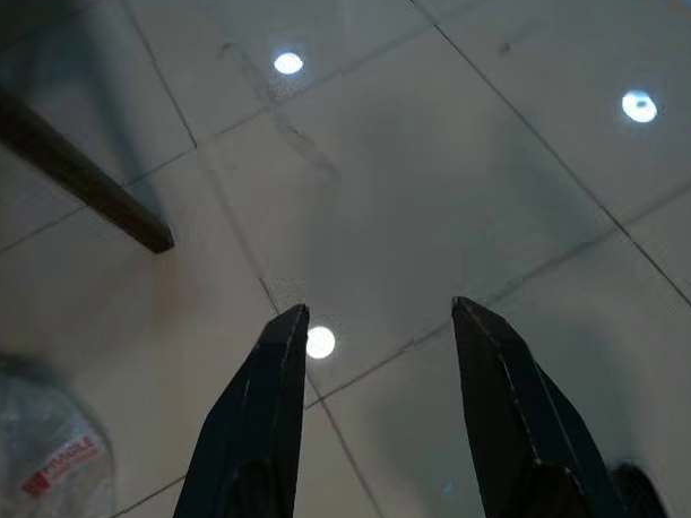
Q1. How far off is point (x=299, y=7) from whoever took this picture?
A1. ~102.1 centimetres

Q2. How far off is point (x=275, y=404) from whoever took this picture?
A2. ~7.6 centimetres

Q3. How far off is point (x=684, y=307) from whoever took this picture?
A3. ~69.9 centimetres

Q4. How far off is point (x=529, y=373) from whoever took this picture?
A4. ~7.9 centimetres

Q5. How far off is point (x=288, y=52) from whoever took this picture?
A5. ~97.5 centimetres

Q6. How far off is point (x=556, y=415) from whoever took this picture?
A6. ~7.2 centimetres

